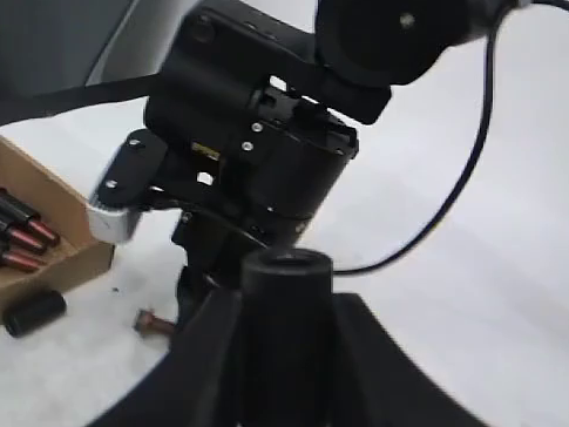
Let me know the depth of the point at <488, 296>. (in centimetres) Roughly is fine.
54 cm
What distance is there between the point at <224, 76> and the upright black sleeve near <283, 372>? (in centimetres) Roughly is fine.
20 cm
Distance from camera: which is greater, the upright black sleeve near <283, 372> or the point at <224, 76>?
The point at <224, 76>
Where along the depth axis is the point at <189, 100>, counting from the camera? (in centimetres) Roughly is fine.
28 cm
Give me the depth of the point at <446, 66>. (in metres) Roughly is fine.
0.73 m
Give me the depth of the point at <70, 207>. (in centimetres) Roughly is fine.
44 cm
